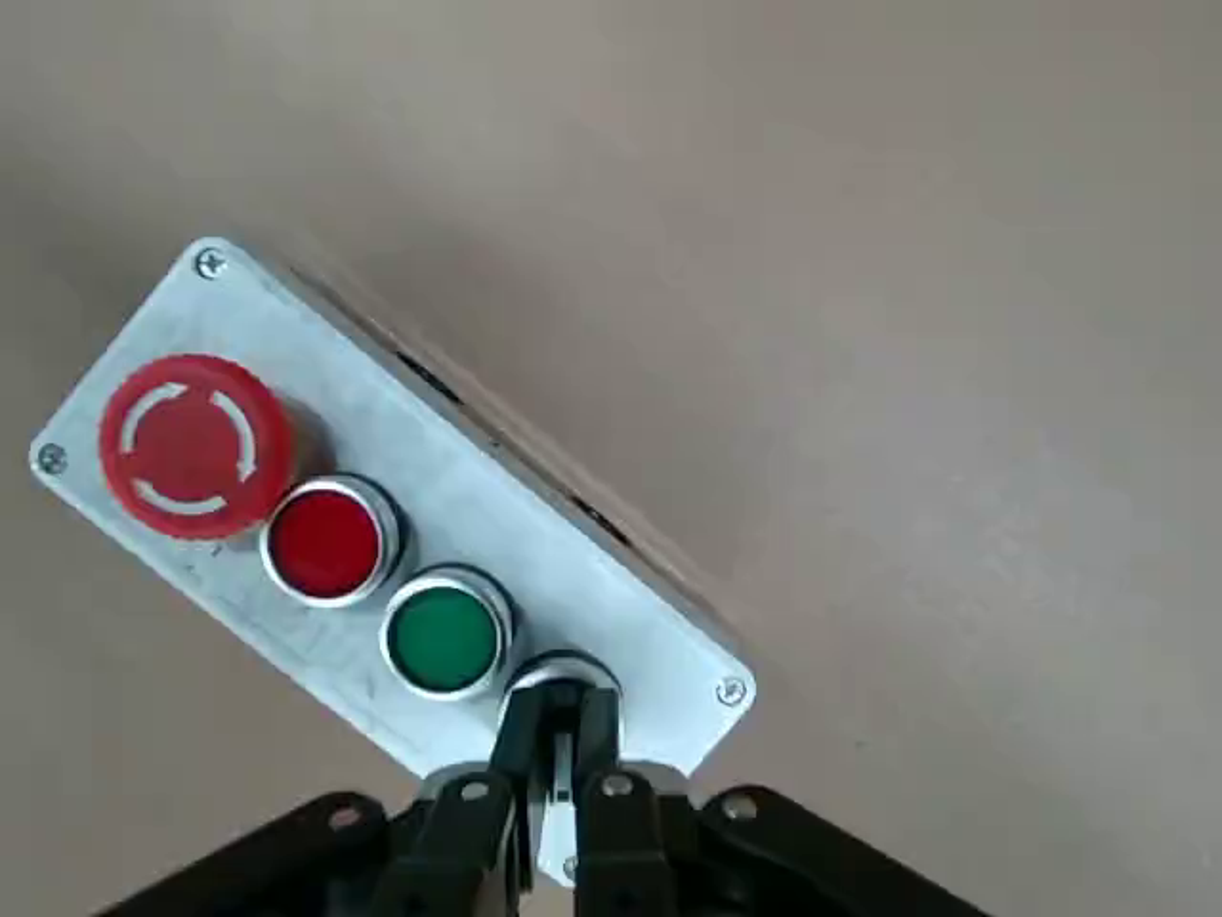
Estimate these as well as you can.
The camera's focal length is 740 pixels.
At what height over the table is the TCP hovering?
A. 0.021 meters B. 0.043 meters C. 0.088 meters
C.
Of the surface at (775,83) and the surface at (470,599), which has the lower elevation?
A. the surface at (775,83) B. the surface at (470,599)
A.
